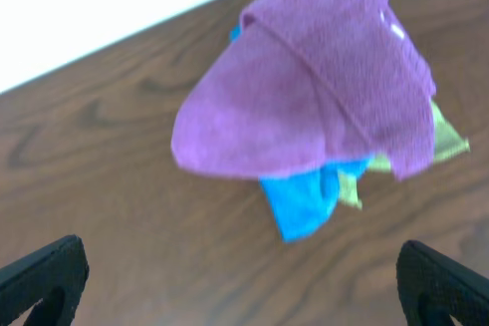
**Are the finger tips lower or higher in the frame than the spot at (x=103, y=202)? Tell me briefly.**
In the frame, the finger tips appear lower than the spot at (x=103, y=202).

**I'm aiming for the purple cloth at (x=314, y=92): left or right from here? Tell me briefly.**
To line up with the purple cloth at (x=314, y=92), the gripper must shift right.

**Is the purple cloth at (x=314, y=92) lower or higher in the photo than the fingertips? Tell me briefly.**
The purple cloth at (x=314, y=92) is higher in the photo.

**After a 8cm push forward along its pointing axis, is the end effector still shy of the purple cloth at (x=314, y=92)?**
Yep

